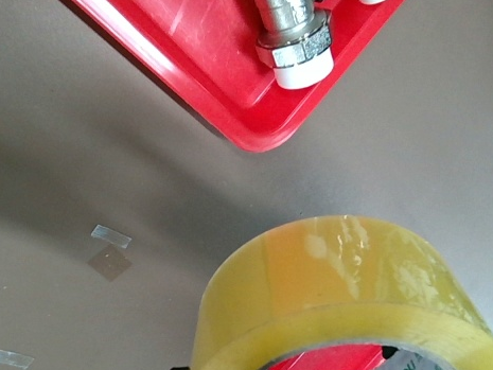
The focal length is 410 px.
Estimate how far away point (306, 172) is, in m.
0.392
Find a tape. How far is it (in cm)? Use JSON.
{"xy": [319, 283], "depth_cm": 11.3}
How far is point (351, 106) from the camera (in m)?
0.375
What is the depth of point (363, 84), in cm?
36.8
